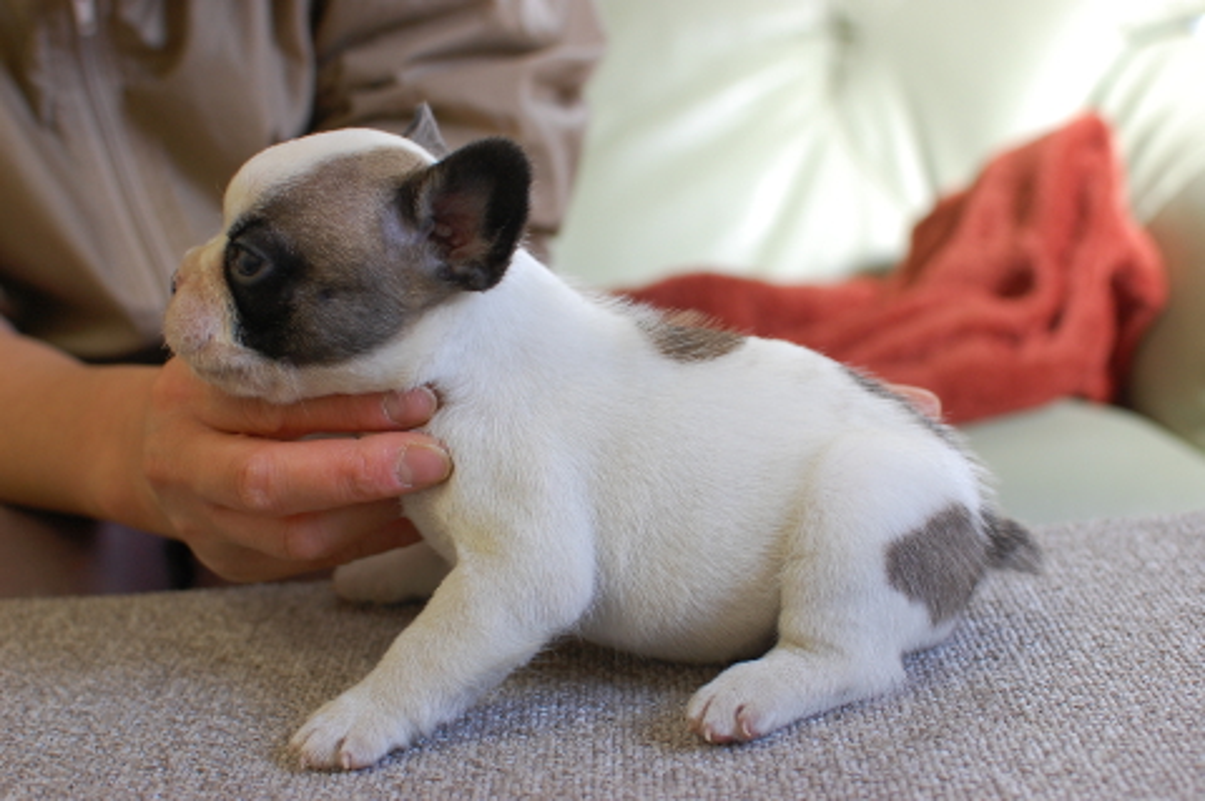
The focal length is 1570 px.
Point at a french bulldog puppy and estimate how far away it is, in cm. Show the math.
Location: (581, 455)
Opposite edges: (197, 252), (942, 636)
Span in the image = √((942 - 197)² + (636 - 252)²) = 838 px
Physical span ≈ 24.8 cm
Distance = focal length × physical span / span in the image = 1570 × 24.8 / 838 = 46.5 cm
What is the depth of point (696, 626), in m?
0.478
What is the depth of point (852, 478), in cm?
45.8
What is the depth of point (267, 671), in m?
0.502
